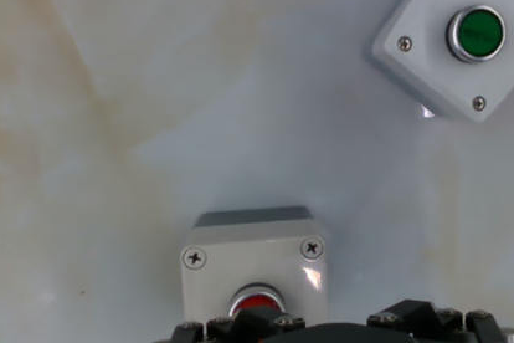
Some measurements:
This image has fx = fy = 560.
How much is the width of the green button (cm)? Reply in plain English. Best guess: 2.4 cm.
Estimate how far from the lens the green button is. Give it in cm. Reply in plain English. The green button sits about 29.3 cm away.
